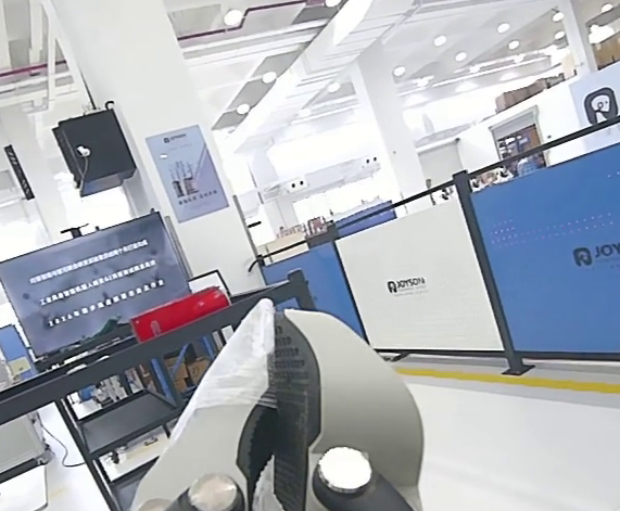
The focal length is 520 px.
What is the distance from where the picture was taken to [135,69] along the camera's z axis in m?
3.944

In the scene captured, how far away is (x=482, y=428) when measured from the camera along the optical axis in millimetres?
2300

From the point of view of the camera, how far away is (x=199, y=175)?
3924mm

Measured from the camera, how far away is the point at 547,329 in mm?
2530

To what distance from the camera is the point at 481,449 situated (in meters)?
2.118

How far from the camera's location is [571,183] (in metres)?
2.259

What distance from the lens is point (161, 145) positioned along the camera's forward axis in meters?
3.880

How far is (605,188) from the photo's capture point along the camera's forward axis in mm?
2158
